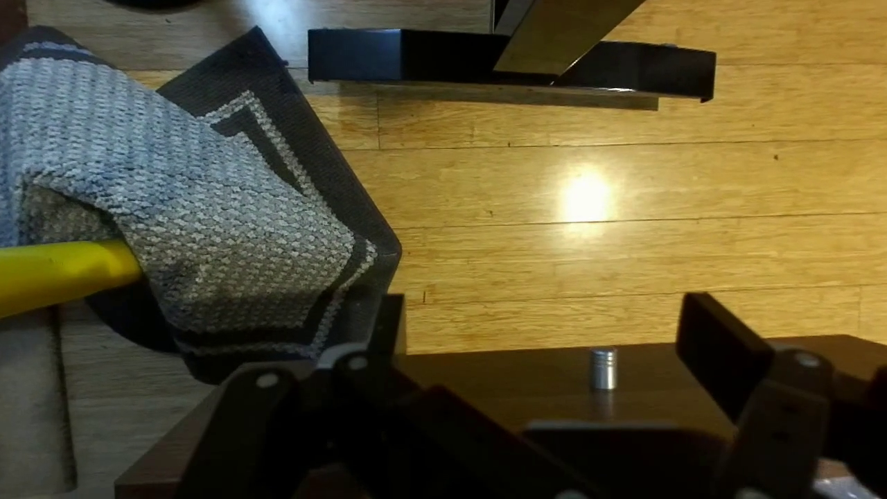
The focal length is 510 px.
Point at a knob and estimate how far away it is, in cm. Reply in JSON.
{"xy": [604, 369], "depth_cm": 21.7}
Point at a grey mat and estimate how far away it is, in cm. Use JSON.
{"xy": [229, 229], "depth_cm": 72.8}
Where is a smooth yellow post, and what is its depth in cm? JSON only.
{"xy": [62, 274], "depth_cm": 54.5}
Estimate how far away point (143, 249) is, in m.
0.678
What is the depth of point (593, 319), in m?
0.915
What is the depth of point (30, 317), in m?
0.881
